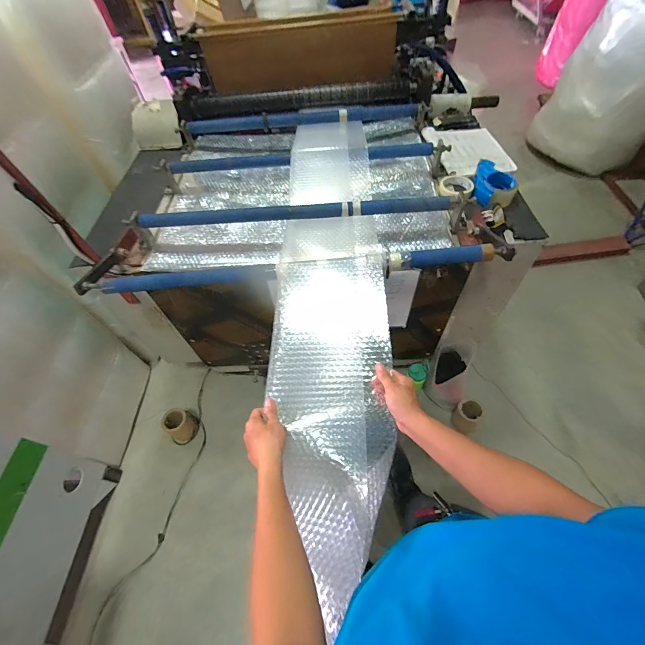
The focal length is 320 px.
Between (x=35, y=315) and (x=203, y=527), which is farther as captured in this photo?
(x=203, y=527)

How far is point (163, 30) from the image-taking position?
1155mm

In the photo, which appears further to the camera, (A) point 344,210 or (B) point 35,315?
(B) point 35,315

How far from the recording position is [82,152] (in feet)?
3.61

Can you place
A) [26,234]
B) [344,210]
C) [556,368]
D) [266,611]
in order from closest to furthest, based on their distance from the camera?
1. [266,611]
2. [344,210]
3. [26,234]
4. [556,368]

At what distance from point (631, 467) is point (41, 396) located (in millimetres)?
2016

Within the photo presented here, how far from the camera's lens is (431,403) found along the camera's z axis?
1353 millimetres

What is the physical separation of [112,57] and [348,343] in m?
1.49

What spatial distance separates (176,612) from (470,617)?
1335mm

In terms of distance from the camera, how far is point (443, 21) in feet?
3.69

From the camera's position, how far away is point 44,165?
1007 millimetres

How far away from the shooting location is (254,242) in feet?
2.99

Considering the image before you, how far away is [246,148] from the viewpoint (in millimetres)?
1218

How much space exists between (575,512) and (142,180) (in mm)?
1293

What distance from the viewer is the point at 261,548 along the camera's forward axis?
0.38 metres

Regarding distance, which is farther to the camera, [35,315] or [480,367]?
[480,367]

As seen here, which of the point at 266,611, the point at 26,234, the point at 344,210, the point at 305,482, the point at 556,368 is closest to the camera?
the point at 266,611

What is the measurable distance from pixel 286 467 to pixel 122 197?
3.237 feet

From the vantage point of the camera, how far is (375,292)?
2.123ft

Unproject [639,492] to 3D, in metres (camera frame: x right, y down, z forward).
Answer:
(1.089, 0.584, 1.097)

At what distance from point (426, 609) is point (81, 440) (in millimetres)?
1284

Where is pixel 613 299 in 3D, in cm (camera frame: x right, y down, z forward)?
(147.9, -11.8, 162.5)

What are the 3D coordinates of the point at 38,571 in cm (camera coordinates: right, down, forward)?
(-83.2, 73.0, 93.5)
